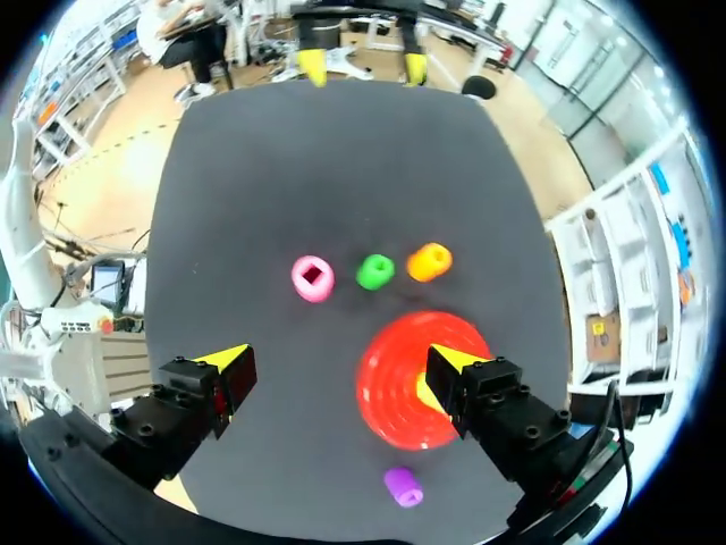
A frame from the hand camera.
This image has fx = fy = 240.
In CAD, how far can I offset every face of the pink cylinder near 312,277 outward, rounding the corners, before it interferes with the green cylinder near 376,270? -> Around 25 mm.
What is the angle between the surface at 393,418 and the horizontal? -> Around 2°.
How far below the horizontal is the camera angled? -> Around 74°.
